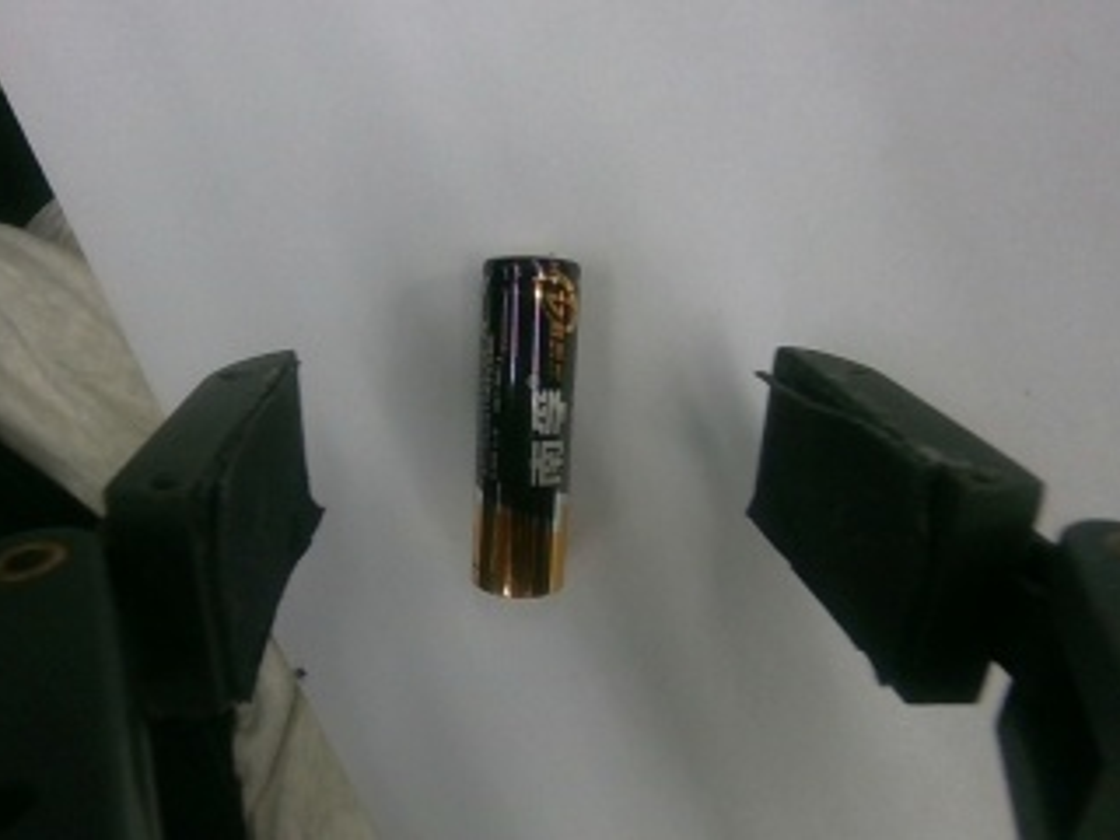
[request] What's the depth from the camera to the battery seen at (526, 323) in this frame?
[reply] Approximately 10.6 cm.
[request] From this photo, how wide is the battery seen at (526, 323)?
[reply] Approximately 1.3 cm.
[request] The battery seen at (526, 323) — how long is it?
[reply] Approximately 4.9 cm.
